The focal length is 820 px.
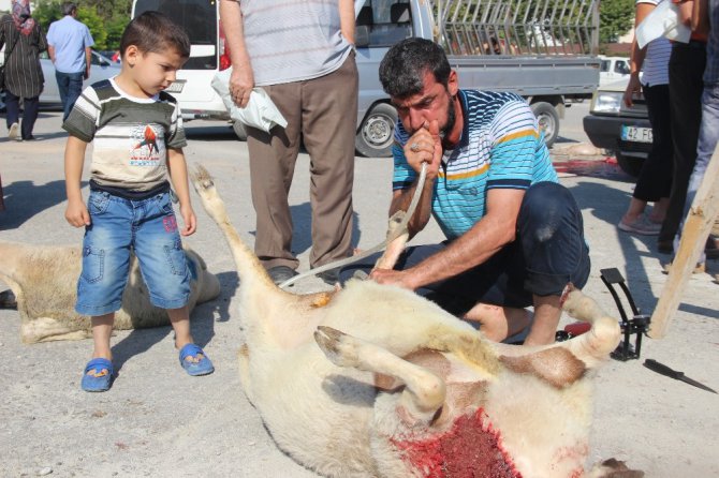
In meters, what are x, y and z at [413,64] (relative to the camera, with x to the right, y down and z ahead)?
(0.22, -0.70, 3.29)

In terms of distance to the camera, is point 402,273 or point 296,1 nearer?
point 402,273

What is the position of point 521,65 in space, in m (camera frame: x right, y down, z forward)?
(2.44, -2.61, 12.31)

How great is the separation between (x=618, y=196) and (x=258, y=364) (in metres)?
6.69

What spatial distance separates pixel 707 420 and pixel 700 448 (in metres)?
0.29

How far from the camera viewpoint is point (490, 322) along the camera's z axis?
398cm

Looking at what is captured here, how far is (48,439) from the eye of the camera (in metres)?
3.26

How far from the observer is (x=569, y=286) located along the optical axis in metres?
3.26

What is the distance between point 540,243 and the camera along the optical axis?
3.41 metres

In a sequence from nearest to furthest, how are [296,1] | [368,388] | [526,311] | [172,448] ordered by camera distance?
1. [368,388]
2. [172,448]
3. [526,311]
4. [296,1]

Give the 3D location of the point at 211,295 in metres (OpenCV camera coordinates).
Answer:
(-0.91, 0.35, 5.02)

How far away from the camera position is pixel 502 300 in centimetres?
395

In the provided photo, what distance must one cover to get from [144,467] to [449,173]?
1784 millimetres

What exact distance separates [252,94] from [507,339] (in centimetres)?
236

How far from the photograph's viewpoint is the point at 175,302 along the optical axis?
156 inches

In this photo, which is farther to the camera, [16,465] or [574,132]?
[574,132]

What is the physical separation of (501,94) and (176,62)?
1568mm

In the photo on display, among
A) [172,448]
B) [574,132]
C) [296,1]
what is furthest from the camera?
[574,132]

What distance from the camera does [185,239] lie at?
255 inches

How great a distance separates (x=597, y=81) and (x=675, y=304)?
10078 millimetres

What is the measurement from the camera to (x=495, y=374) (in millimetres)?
2557

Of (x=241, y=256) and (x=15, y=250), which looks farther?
(x=15, y=250)

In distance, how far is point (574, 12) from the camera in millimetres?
13836
